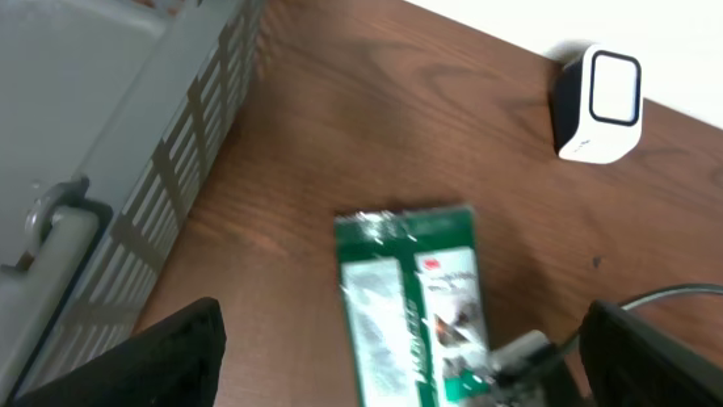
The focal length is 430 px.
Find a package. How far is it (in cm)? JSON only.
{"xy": [406, 251], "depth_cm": 41.9}
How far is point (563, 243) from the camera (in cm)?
49.2
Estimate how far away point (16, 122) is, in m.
0.36
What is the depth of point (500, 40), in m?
0.58
